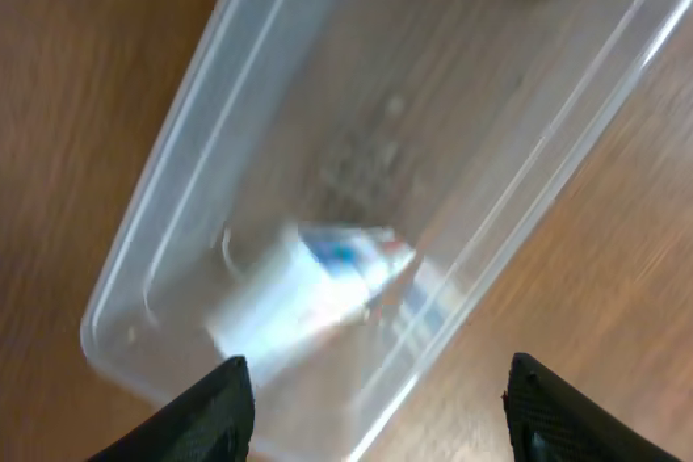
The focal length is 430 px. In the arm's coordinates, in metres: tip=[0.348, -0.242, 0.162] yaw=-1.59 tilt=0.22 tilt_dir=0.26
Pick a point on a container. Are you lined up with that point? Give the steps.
Container: pixel (403, 109)
Where the gripper would land: (399, 216)
Offset right in the picture: about 0.002 m
Offset up in the picture: about 0.062 m
Picture right, in the arm's axes = (cos(yaw), sin(yaw)) = (cos(-1.59), sin(-1.59)) = (-0.019, -1.000)
Picture up, in the arm's axes = (-sin(yaw), cos(yaw)) = (1.000, -0.019)
Move = offset right * picture right + offset up * picture up = 0.002 * (-0.019, -1.000) + 0.062 * (1.000, -0.019) = (0.062, -0.003) m
New position = tip + move = (0.348, -0.242) + (0.062, -0.003) = (0.410, -0.245) m
Distance to move = sqrt(0.062^2 + (-0.003)^2) = 0.062 m
Lined up (within 0.02 m)? 0.062 >= 0.02, so no
